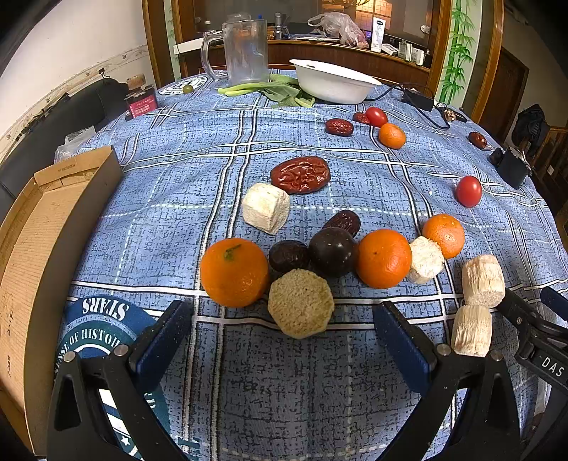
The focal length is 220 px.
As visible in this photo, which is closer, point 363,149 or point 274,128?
point 363,149

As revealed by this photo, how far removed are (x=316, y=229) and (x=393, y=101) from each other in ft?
1.260

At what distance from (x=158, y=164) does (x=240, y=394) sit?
0.220m

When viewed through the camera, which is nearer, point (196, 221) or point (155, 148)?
point (196, 221)

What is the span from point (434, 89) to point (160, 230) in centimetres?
102.6

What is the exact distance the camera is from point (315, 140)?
21.3 cm

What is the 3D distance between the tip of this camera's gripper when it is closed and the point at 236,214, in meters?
0.065

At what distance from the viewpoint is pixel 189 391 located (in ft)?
0.275

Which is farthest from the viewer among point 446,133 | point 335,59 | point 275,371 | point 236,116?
point 335,59

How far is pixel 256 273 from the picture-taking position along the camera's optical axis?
10.0 centimetres

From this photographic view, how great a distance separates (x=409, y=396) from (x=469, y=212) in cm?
18.5

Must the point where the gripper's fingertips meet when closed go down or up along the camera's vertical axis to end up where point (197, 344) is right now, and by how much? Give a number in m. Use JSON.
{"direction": "down", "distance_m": 0.021}

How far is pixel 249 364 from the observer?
0.094 meters

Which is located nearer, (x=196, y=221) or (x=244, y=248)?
(x=244, y=248)

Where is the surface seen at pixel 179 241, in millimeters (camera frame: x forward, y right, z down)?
(137, -70, 2)

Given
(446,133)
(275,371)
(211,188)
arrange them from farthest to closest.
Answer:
(446,133), (211,188), (275,371)

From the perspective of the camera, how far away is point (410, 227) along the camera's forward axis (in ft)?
0.489

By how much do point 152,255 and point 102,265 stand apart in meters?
0.049

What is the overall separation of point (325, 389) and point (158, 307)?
102 millimetres

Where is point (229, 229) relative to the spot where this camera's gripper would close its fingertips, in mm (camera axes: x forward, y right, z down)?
(13, -35, -41)

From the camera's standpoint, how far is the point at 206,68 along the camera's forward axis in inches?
11.52

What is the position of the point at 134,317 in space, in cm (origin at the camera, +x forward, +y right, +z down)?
(10.4, -9.1, 4.8)

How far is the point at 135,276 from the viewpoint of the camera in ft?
0.398

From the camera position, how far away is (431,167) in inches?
7.84

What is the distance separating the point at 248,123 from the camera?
230 mm

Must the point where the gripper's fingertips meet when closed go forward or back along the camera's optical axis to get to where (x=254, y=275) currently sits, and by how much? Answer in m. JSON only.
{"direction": "back", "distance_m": 0.031}

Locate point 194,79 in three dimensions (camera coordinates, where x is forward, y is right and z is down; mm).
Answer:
(417, -230, -413)
